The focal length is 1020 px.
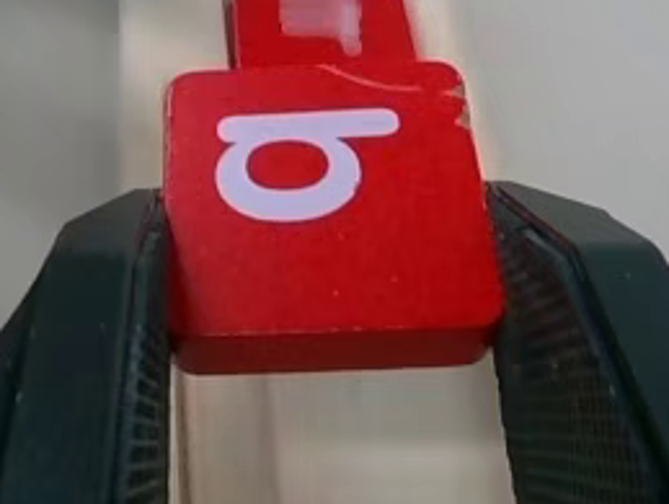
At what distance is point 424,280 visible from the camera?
91 millimetres

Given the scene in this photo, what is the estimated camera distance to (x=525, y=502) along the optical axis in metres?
0.089

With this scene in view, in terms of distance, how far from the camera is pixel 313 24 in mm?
170

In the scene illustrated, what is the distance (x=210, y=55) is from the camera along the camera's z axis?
0.170m

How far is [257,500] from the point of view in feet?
0.439

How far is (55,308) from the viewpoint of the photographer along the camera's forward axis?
0.074 metres

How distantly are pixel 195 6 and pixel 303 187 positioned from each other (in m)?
0.091

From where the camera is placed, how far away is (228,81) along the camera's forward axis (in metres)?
0.103

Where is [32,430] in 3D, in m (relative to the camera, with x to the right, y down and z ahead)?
(-0.019, 0.011, 0.065)

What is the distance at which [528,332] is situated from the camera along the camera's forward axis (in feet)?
0.281

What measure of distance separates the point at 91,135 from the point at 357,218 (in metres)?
0.082

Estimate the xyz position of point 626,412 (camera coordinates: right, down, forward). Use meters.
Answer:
(0.018, 0.010, 0.069)

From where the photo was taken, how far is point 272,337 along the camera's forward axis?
88mm

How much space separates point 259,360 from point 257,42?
0.087m

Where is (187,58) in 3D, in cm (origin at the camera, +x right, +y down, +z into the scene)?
(-2.5, -3.3, 16.9)

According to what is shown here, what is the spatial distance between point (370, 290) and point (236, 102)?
0.025 m
